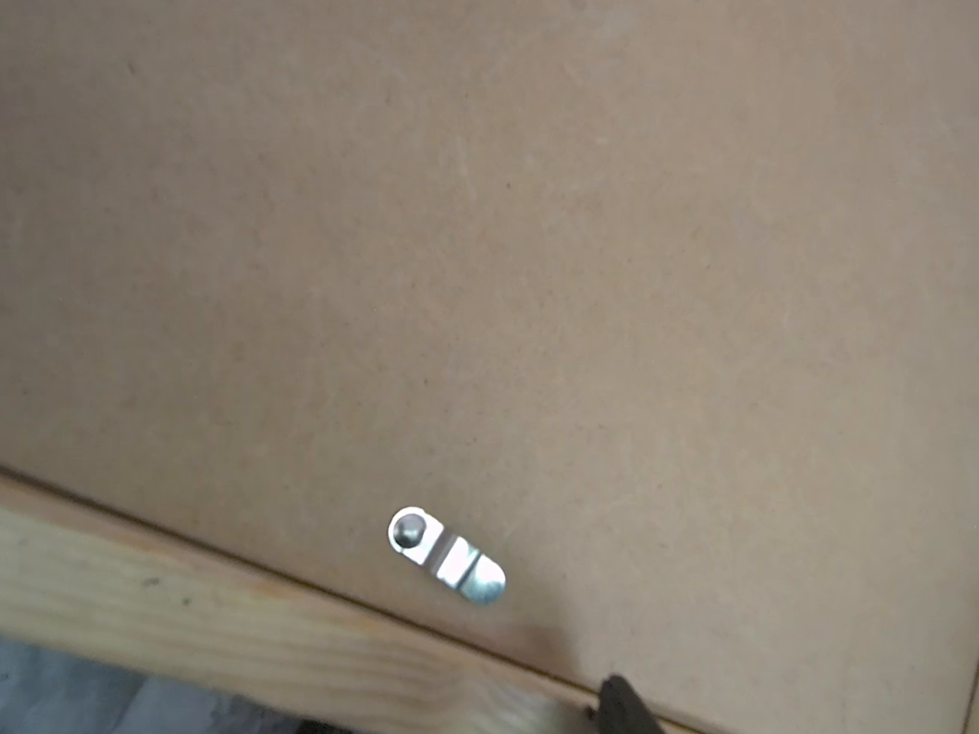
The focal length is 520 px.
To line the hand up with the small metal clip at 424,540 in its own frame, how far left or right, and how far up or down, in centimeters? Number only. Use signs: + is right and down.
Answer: [-0.8, -2.6]
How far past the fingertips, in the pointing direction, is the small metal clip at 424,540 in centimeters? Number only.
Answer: 1.4
